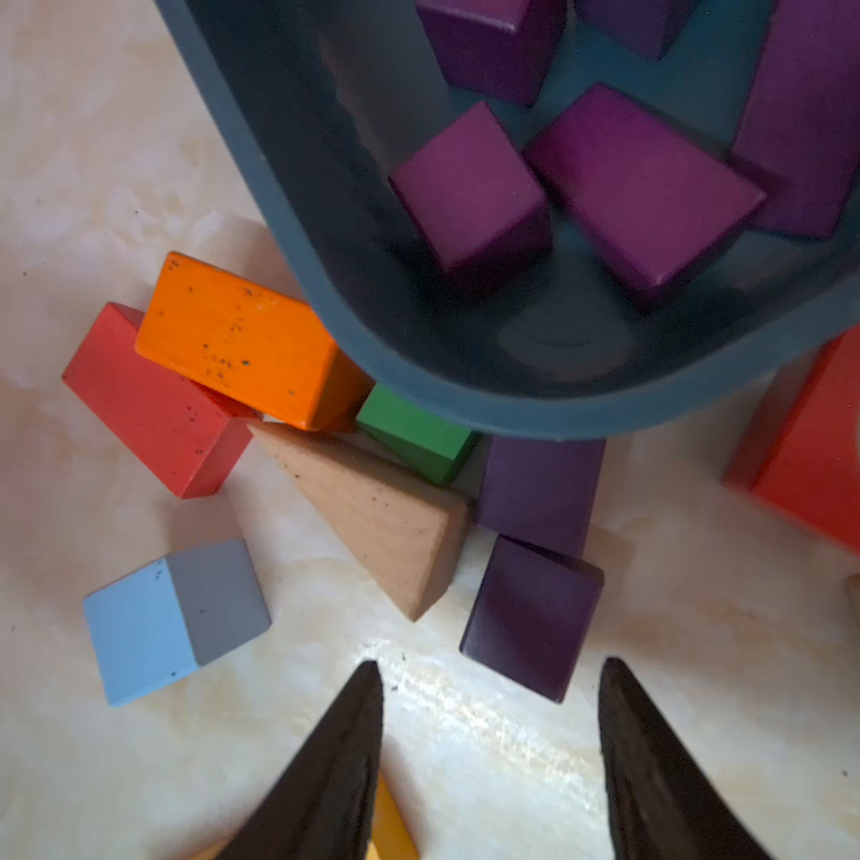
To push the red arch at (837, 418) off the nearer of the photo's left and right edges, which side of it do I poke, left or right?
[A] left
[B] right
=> [A] left
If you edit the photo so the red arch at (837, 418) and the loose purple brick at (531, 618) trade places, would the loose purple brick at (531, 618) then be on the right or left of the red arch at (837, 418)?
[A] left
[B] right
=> [B] right
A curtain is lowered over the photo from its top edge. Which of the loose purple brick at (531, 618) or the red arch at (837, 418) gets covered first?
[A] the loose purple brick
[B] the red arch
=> [B] the red arch
